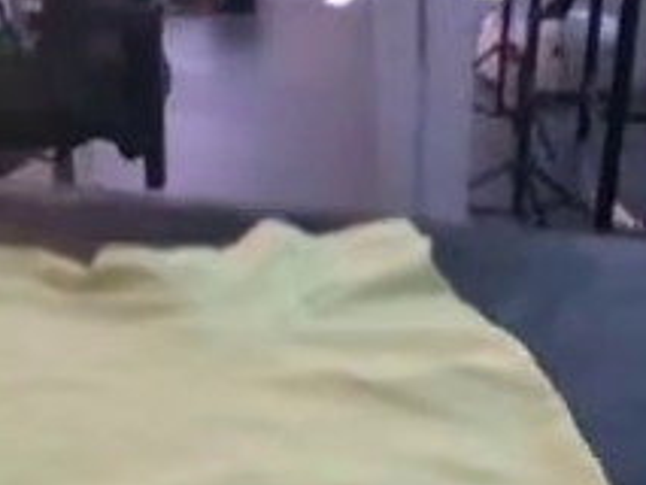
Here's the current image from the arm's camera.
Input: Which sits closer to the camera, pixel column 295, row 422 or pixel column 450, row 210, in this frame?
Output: pixel column 295, row 422
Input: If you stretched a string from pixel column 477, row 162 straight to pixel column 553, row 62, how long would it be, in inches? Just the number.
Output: 29.0
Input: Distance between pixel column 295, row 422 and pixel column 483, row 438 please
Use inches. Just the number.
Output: 2.9
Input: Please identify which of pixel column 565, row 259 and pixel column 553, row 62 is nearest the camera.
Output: pixel column 565, row 259
